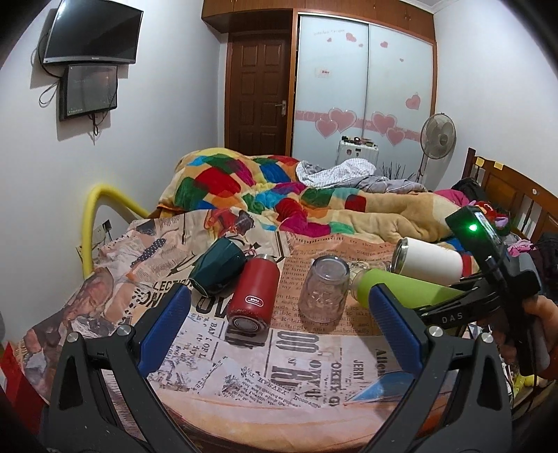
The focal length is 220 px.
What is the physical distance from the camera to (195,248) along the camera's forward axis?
0.596m

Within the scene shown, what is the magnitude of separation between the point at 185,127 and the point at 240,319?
2.116m

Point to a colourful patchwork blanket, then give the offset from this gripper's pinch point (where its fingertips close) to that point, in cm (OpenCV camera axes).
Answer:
[279,195], offset (0.1, -15.2, 73.0)

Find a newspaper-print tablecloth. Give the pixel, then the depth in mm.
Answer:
(265,376), 220 mm

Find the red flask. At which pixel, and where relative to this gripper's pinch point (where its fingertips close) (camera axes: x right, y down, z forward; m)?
[253,296], offset (-0.033, 0.059, 0.137)

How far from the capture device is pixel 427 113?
5.381 feet

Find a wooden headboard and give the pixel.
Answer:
(516, 195)

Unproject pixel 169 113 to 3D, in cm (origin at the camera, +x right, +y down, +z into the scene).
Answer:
(-96.3, -98.3, 152.1)

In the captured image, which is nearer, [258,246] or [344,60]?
[258,246]

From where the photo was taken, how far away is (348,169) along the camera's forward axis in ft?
3.365

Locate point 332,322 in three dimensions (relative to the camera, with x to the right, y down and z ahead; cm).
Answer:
(8.1, 14.7, 29.4)

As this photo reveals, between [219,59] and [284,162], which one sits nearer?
[284,162]

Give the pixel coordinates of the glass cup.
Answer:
(324, 289)

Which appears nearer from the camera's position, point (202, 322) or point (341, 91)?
point (202, 322)

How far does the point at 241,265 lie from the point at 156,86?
5.645 feet

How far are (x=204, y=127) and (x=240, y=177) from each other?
1.874m

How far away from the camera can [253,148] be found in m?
2.759

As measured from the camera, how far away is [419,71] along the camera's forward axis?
1.431 m

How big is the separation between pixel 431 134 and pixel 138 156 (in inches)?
90.11

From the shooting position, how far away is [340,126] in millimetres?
1926

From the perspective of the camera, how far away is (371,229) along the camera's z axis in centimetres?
67.5

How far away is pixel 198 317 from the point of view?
0.965ft
